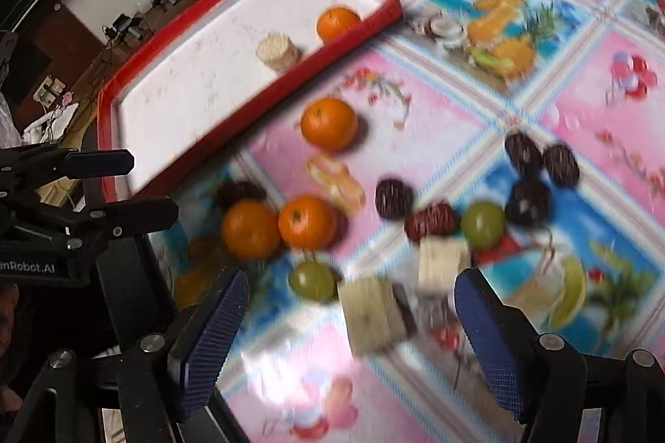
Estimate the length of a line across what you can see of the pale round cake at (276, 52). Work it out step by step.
True size: about 3.0 cm
Endpoints: (263, 64), (291, 40)
Size in the image = sqrt((291 - 263)^2 + (64 - 40)^2) = 37 px
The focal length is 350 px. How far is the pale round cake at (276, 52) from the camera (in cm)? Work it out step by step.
Distance from the camera = focal length * true size / size in the image = 350 * 3.0 / 37 = 28.4 cm
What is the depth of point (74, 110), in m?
1.38
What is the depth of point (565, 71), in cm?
20.6
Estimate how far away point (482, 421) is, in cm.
13.7
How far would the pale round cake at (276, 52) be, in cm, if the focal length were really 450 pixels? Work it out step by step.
Distance from the camera = focal length * true size / size in the image = 450 * 3.0 / 37 = 36.5 cm
